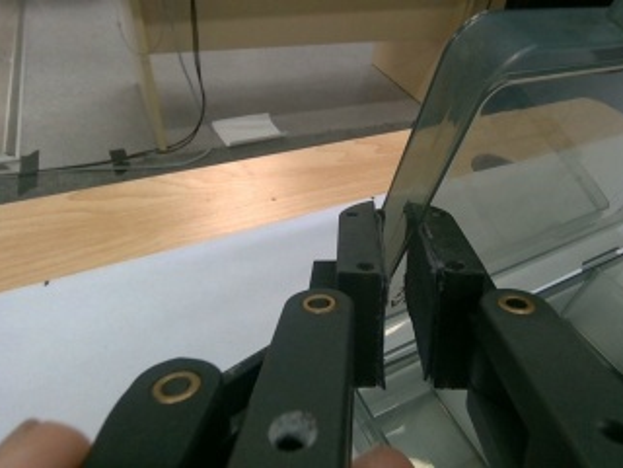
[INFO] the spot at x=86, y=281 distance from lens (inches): 9
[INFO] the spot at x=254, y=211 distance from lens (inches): 12
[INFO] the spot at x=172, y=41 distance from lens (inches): 51
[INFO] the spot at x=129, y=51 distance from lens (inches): 83
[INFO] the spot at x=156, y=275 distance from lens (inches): 9
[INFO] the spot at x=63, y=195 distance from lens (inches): 12
